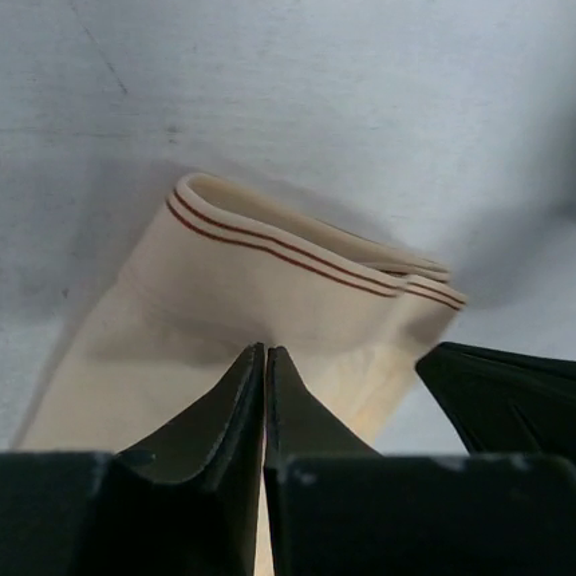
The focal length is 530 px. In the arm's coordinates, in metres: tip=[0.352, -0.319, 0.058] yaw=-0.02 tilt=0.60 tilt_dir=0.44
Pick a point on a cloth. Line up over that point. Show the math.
Cloth: pixel (231, 271)
Where the gripper would land: (228, 301)
Error right in the picture ≈ 0.002 m
Error up in the picture ≈ 0.011 m
Picture right, in the arm's axes = (cos(yaw), sin(yaw)) = (cos(-0.02), sin(-0.02)) = (1.000, -0.020)
Picture up, in the arm's axes = (-sin(yaw), cos(yaw)) = (0.020, 1.000)
Move = error right × picture right + error up × picture up = 0.002 × (1.000, -0.020) + 0.011 × (0.020, 1.000) = (0.002, 0.011) m
Goal = tip + move = (0.352, -0.319) + (0.002, 0.011) = (0.354, -0.308) m
Distance to move = √(0.002² + 0.011²) = 0.011 m
Lined up already (within 0.02 m)? 0.011 < 0.02, so yes
